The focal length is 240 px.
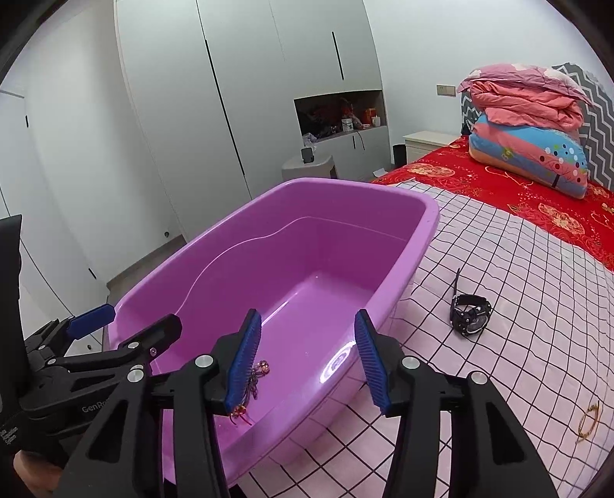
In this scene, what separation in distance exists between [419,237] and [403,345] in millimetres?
183

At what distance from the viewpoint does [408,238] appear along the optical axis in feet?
0.94

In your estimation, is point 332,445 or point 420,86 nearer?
point 332,445

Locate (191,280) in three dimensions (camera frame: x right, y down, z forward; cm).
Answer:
(-15.3, 4.1, 28.8)

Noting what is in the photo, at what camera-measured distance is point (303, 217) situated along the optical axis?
39.5 cm

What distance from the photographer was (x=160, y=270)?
25.3 cm

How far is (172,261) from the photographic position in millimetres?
264

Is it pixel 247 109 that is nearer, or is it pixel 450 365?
pixel 450 365

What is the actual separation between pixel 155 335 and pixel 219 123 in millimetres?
1444

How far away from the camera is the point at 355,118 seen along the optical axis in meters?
1.93

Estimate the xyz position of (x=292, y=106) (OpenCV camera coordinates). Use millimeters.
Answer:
(-101, -994, 1435)

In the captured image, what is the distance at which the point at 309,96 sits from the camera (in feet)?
4.84

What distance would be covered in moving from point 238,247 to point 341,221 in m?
0.16

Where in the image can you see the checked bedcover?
(519, 269)

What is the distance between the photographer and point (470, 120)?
119.6cm

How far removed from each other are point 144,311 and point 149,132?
1.27m

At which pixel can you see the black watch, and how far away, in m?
[471,315], 0.264 m

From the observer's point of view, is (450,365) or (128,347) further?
(450,365)

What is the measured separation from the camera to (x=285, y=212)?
38.0 cm
